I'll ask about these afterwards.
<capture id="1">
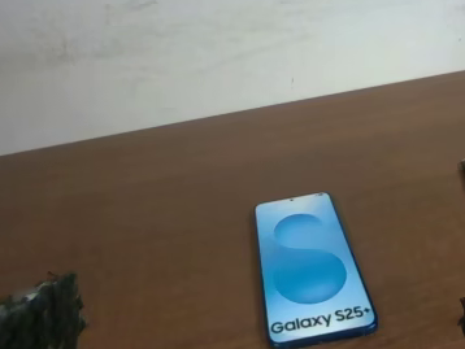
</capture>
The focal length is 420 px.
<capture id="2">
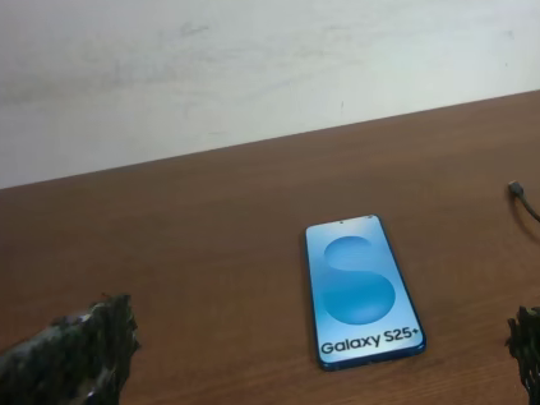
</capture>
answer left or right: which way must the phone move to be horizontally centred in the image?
Left.

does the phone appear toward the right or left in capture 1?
Right.

